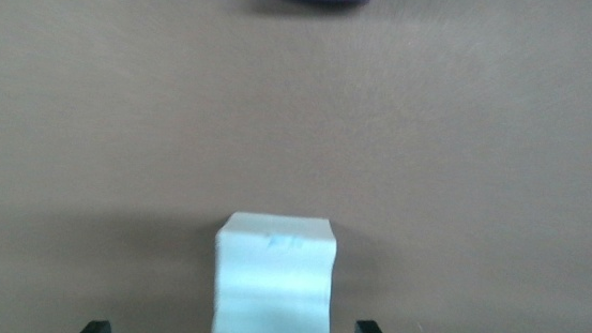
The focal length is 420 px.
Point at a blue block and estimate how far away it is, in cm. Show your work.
Pixel: (274, 281)
Edge pixels: (215, 277), (331, 286)
Size in pixels = sqrt((331 - 215)^2 + (286 - 277)^2) = 116 px
True size: about 5.6 cm
Depth = focal length * true size / size in pixels = 420 * 5.6 / 116 = 20.3 cm
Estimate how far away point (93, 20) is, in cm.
26.2
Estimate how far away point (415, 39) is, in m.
0.25
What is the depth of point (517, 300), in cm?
26.0
